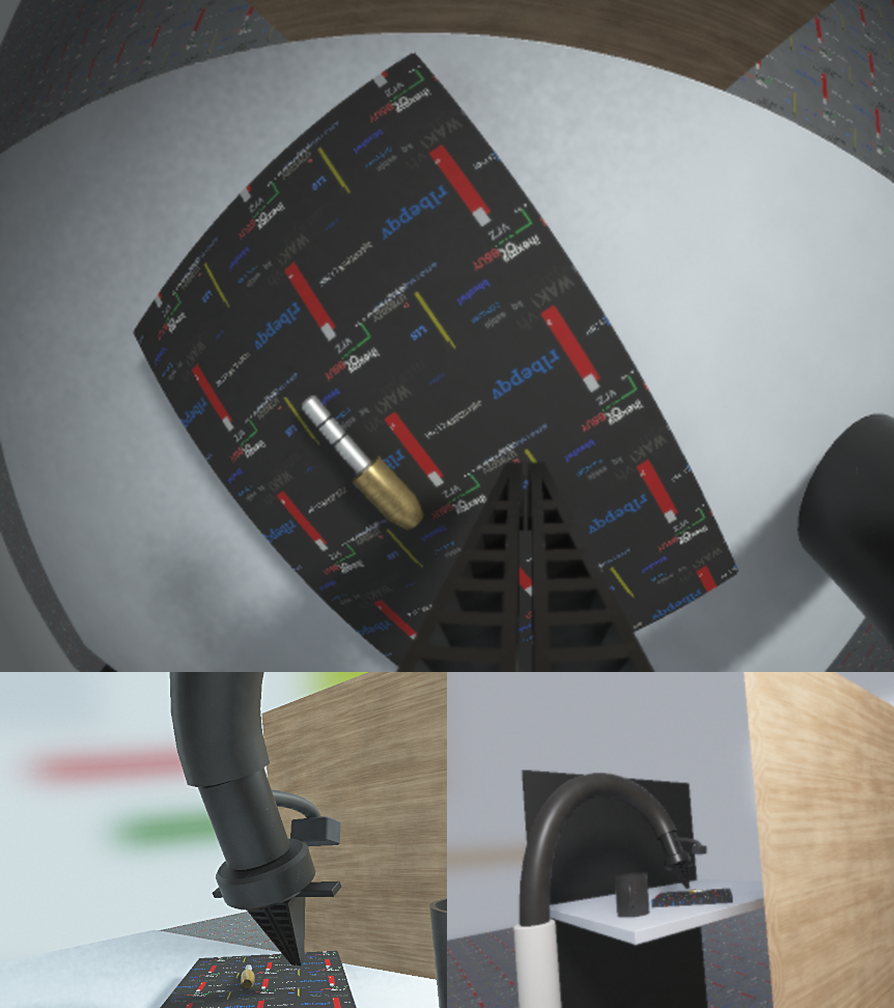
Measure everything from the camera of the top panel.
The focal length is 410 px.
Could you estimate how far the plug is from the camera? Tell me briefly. Along the camera's viewing axis, the plug is 12.2cm out.
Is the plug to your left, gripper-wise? Yes
